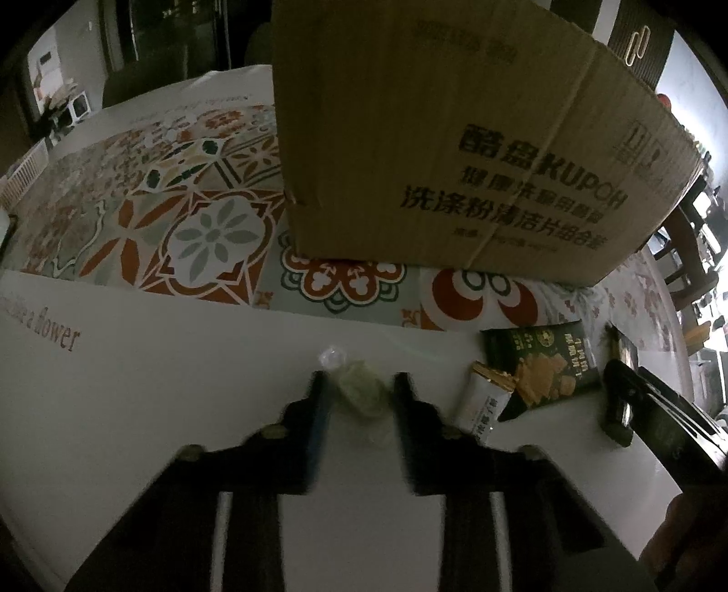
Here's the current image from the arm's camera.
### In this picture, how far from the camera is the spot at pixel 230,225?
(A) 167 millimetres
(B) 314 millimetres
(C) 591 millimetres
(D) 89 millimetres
A

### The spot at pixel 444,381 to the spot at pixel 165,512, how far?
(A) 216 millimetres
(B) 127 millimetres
B

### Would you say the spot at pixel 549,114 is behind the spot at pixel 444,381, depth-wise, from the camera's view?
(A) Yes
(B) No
B

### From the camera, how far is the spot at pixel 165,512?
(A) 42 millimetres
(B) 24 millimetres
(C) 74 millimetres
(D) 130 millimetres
A

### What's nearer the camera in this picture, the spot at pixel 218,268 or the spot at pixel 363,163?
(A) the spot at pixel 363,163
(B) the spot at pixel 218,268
A

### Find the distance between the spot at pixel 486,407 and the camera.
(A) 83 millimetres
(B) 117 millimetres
B

